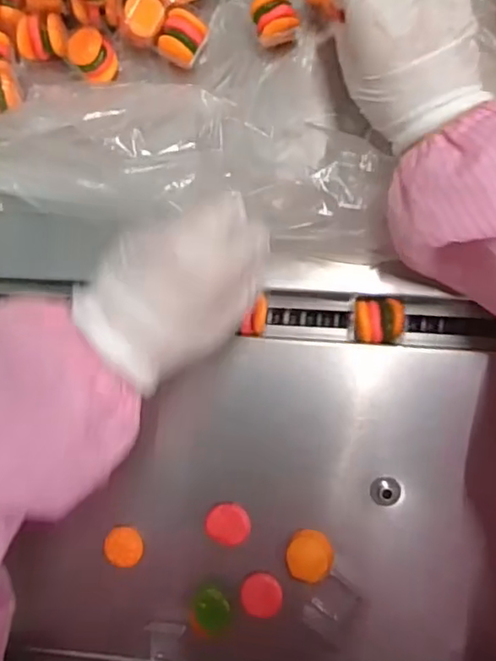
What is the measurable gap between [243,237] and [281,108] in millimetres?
160

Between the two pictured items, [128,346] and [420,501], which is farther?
[420,501]

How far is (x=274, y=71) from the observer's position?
1.424 feet

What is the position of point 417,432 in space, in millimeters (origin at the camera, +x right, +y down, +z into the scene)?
(187, 112, 676)

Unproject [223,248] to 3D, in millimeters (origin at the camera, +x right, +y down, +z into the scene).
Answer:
(-13, -42, 309)

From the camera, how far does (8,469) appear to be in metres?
0.297

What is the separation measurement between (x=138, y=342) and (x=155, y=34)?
24.9 centimetres

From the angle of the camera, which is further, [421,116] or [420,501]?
[420,501]

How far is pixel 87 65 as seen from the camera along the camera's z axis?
16.49 inches

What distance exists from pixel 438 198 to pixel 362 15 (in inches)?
4.55

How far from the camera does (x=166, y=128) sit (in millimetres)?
381

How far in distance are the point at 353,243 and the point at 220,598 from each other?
9.88 inches

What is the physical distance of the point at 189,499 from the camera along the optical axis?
0.434m

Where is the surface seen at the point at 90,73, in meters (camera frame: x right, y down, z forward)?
(-0.111, -0.182, 0.424)

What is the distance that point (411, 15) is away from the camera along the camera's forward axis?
332mm

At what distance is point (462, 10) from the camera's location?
0.350 metres

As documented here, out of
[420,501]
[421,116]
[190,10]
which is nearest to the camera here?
[421,116]

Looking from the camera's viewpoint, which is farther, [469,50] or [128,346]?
[469,50]

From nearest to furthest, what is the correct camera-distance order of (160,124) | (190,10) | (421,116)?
(421,116) < (160,124) < (190,10)

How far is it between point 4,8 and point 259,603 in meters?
0.452

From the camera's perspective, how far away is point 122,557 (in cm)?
41.6

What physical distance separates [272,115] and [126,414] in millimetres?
245

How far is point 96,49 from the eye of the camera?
16.49 inches
